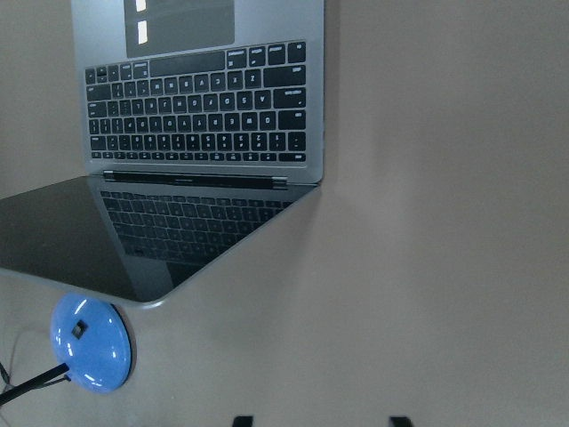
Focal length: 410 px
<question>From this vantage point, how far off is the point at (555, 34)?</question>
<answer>10.7 in.</answer>
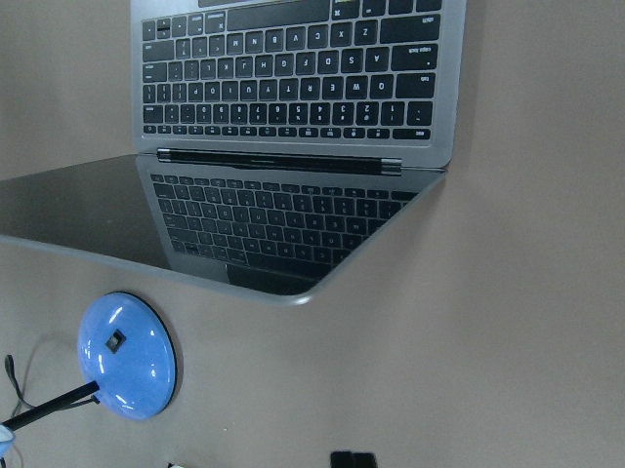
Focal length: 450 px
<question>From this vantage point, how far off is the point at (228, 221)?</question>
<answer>8.5 in.</answer>
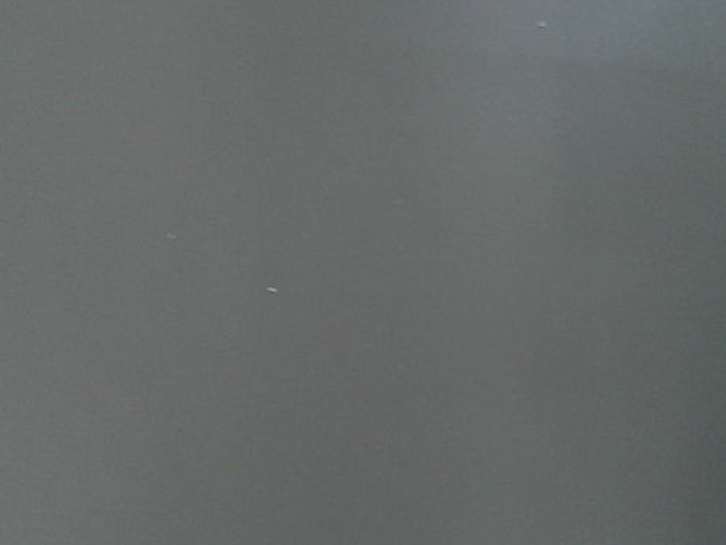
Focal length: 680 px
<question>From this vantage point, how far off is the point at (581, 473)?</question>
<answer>17.3 in.</answer>
